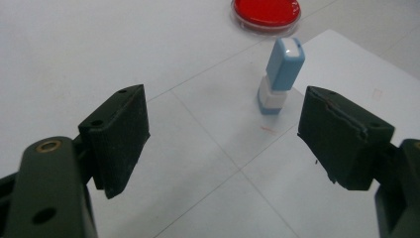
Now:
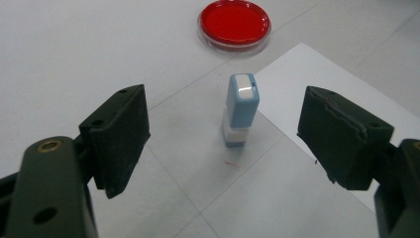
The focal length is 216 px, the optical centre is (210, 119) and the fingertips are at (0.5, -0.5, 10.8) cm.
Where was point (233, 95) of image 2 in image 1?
[278, 57]
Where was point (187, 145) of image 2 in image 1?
[225, 111]
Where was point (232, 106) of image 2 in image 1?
[276, 68]
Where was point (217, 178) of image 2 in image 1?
[254, 140]
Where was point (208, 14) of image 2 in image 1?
out of view
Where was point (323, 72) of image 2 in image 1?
[351, 57]
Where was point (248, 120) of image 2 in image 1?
[290, 82]
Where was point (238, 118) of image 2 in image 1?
[281, 79]
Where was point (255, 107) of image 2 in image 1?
[299, 67]
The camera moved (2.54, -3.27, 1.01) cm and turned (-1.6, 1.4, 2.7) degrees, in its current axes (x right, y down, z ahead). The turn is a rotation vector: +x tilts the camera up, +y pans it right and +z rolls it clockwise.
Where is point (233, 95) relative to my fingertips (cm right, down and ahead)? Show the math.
Same point in image 1: (278, 57)
Lens distortion: small
Without the rotation = (278, 57) rotated by (1.6, -1.4, -2.7) degrees = (270, 48)
Shift in y = 48 - 95 = -47 px
Pixels from centre = 48 - 119 = -71 px
Depth = (focal length · move down - pixels from centre · move ahead) / shift = (216 · (-3.27) - (-71) · 1.01) / (-47) = (-706.32 - (-71.71)) / (-47) = -634.61 / (-47) = 13.5 cm
Right of the camera = (x - centre x) · depth / focal length = (233 - 210) · 13.5 / 216 = 1.4 cm
Down from the camera = (y - centre y) · depth / focal length = (95 - 119) · 13.5 / 216 = -1.5 cm
Offset = (right, down, depth) - fingertips = (1.4, -1.5, 13.5) - (0.5, -0.5, 10.8) = (0.9, -1.0, 2.7) cm
If I closed now, would that point be between the fingertips? no
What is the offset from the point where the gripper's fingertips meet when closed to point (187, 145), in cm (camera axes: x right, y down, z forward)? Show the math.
Same point in image 1: (225, 111)
Lens distortion: small
Without the rotation = (225, 111) rotated by (1.6, -1.4, -2.7) degrees = (219, 104)
Shift in y = 104 - 145 = -41 px
Pixels from centre = 104 - 119 = -15 px
Depth = (focal length · move down - pixels from centre · move ahead) / shift = (216 · (-3.27) - (-15) · 1.01) / (-41) = (-706.32 - (-15.15)) / (-41) = -691.17 / (-41) = 16.9 cm
Right of the camera = (x - centre x) · depth / focal length = (187 - 210) · 16.9 / 216 = -1.8 cm
Down from the camera = (y - centre y) · depth / focal length = (145 - 119) · 16.9 / 216 = 2.0 cm
Offset = (right, down, depth) - fingertips = (-1.8, 2.0, 16.9) - (0.5, -0.5, 10.8) = (-2.3, 2.5, 6.1) cm
If I closed now, would that point be between the fingertips? no
